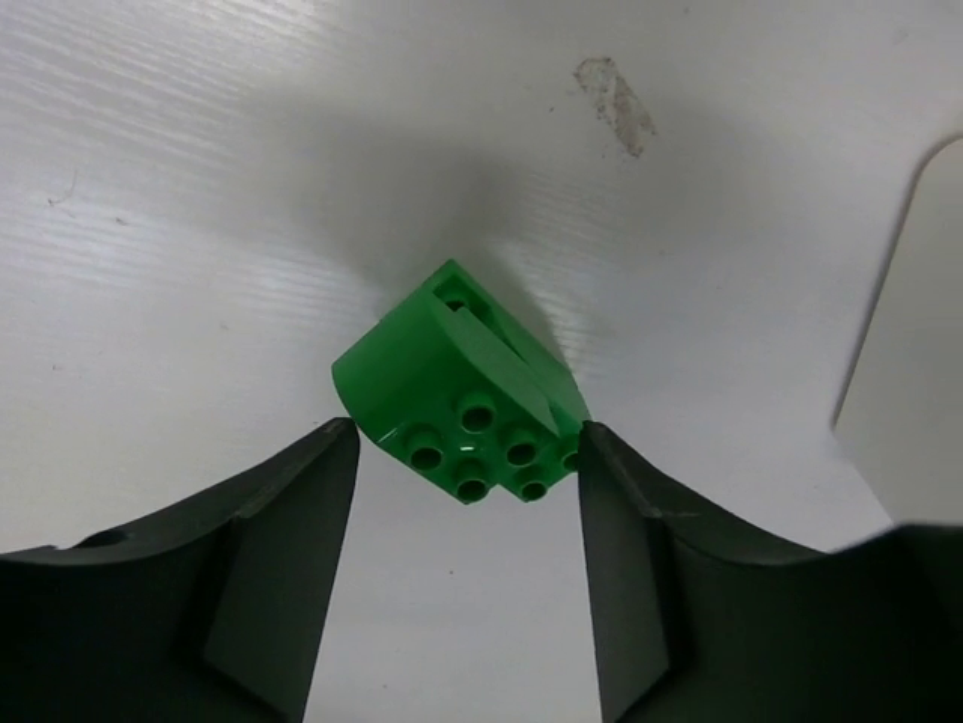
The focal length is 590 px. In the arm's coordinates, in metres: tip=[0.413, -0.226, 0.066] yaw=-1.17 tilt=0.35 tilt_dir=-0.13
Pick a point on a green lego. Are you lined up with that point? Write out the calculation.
Green lego: pixel (446, 384)
Spot straight below the gripper: (457, 433)
Error right in the image ≈ -0.003 m
Error up in the image ≈ 0.021 m
Image right, in the arm's axes = (cos(yaw), sin(yaw)) = (cos(-1.17), sin(-1.17)) = (0.390, -0.921)
Image up, in the arm's axes = (-sin(yaw), cos(yaw)) = (0.921, 0.390)
Move = error right · image right + error up · image up = -0.003 · (0.390, -0.921) + 0.021 · (0.921, 0.390) = (0.018, 0.011) m
Target = tip + move = (0.413, -0.226) + (0.018, 0.011) = (0.431, -0.215) m
Length of the move = √(0.018² + 0.011²) = 0.021 m
Lined up (within 0.02 m)? 0.021 ≥ 0.02, so no
